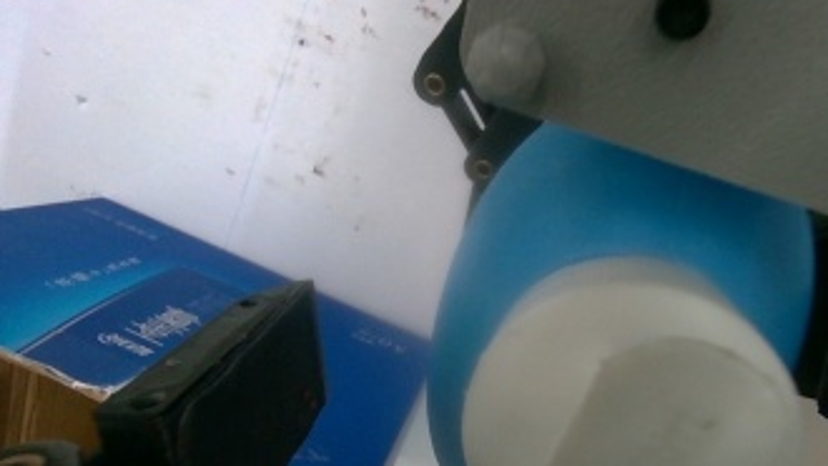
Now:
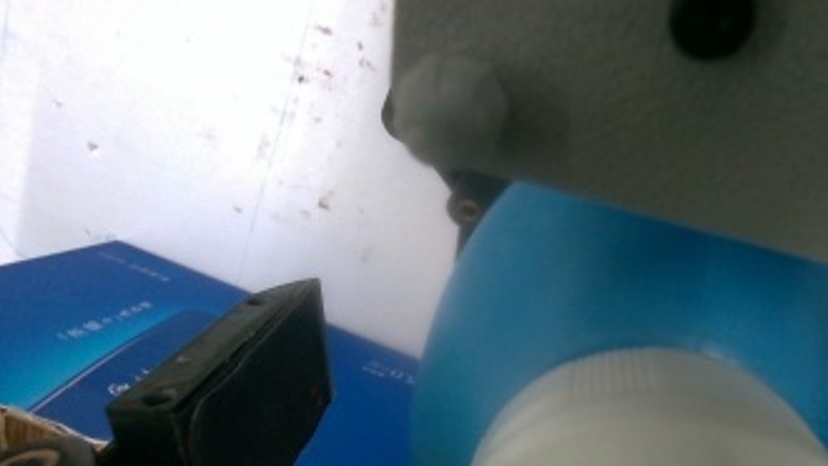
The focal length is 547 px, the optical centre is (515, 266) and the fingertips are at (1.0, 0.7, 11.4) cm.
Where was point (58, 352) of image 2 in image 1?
[47, 298]
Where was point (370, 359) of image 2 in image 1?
[359, 327]
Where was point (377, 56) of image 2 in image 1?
[380, 24]
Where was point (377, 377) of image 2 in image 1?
[365, 344]
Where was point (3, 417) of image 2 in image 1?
out of view
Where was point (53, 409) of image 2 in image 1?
[44, 352]
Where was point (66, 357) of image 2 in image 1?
[55, 304]
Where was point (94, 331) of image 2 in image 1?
[81, 282]
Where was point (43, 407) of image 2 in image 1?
[33, 349]
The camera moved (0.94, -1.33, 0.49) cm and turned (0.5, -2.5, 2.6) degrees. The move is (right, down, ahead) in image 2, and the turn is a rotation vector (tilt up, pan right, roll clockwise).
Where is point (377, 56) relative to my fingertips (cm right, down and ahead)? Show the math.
Same point in image 1: (380, 24)
Lens distortion: small
Corrected for the turn = (380, 24) rotated by (-0.5, 2.5, -2.6) degrees = (395, 38)
Disparity in x = 395 - 377 = 18 px
Pixels from centre = 395 - 515 = -120 px
Depth = (focal length · move right - pixels from centre · move ahead) / disparity = (547 · 0.94 - (-120) · 0.49) / 18 = (514.18 - (-58.8)) / 18 = 572.98 / 18 = 31.8 cm
Right of the camera = (x - centre x) · depth / focal length = (377 - 515) · 31.8 / 547 = -8.0 cm
Down from the camera = (y - centre y) · depth / focal length = (56 - 266) · 31.8 / 547 = -12.2 cm
Offset = (right, down, depth) - fingertips = (-8.0, -12.2, 31.8) - (1.0, 0.7, 11.4) = (-9.0, -12.9, 20.4) cm
Would closing now pinch that exact spot? no
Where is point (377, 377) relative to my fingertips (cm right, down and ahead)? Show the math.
Same point in image 1: (365, 344)
Lens distortion: small
Corrected for the turn = (365, 344) rotated by (-0.5, 2.5, -2.6) degrees = (394, 354)
Disparity in y = 354 - 377 = -23 px
Pixels from centre = 354 - 266 = 88 px
Depth = (focal length · move down - pixels from centre · move ahead) / disparity = (547 · (-1.33) - 88 · 0.49) / (-23) = (-727.51 - 43.12) / (-23) = -770.63 / (-23) = 33.5 cm
Right of the camera = (x - centre x) · depth / focal length = (377 - 515) · 33.5 / 547 = -8.5 cm
Down from the camera = (y - centre y) · depth / focal length = (377 - 266) · 33.5 / 547 = 6.8 cm
Offset = (right, down, depth) - fingertips = (-8.5, 6.8, 33.5) - (1.0, 0.7, 11.4) = (-9.5, 6.1, 22.1) cm
Would closing now pinch that exact spot? no
